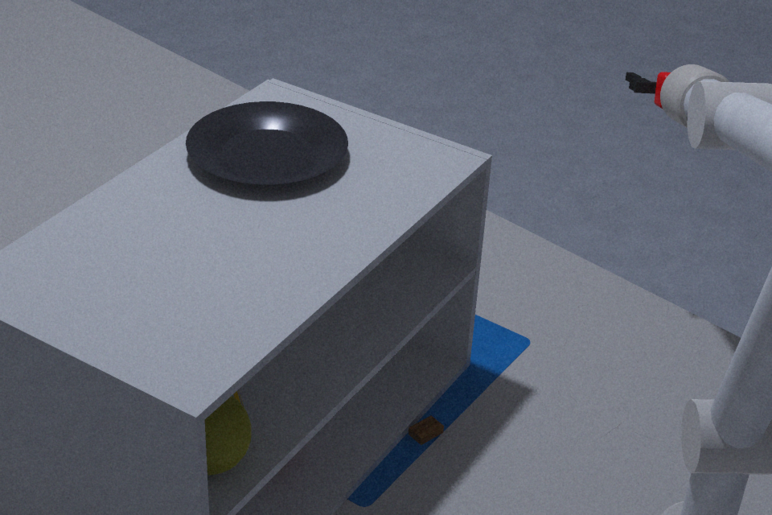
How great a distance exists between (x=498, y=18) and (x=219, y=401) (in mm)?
2802

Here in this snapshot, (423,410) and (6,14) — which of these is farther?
(6,14)

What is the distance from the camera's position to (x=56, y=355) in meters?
1.083

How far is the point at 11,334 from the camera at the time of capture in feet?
3.627

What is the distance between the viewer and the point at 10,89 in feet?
6.583

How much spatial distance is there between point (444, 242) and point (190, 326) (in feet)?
1.342

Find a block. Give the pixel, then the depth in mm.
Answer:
[425, 430], 1417 mm

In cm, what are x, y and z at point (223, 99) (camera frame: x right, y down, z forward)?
(-24.9, -24.3, 201.1)

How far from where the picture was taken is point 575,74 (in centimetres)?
343.6

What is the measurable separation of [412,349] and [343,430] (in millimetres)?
159

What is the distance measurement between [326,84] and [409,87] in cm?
21.3

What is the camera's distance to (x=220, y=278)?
45.90 inches

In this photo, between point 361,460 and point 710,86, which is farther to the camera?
point 361,460

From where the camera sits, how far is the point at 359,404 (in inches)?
56.96

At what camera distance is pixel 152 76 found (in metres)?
2.062

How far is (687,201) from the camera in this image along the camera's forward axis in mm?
2957

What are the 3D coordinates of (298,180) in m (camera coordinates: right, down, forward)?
(-0.085, -0.075, 1.271)

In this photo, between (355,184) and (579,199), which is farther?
(579,199)
